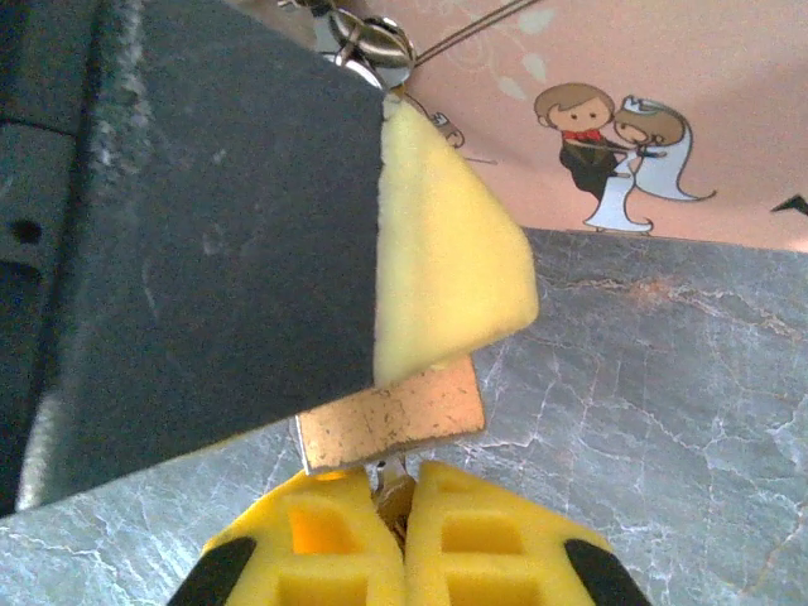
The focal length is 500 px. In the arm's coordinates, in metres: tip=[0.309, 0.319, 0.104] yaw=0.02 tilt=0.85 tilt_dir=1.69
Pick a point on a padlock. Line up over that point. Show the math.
Padlock: pixel (394, 423)
Spot straight below the gripper: (438, 492)
Offset right in the image ≈ 0.000 m
Offset up in the image ≈ 0.008 m
Image right, in the arm's axes = (cos(yaw), sin(yaw)) = (cos(0.02), sin(0.02)) = (1.000, 0.020)
Image up, in the arm's axes = (-sin(yaw), cos(yaw)) = (-0.020, 1.000)
Move = offset right × image right + offset up × image up = 0.000 × (1.000, 0.020) + 0.008 × (-0.020, 1.000) = (0.000, 0.008) m
Goal = tip + move = (0.309, 0.319) + (0.000, 0.008) = (0.309, 0.327) m
Length of the move = √(0.000² + 0.008²) = 0.008 m
Lined up before the move (within 0.02 m)? 0.008 < 0.02, so yes
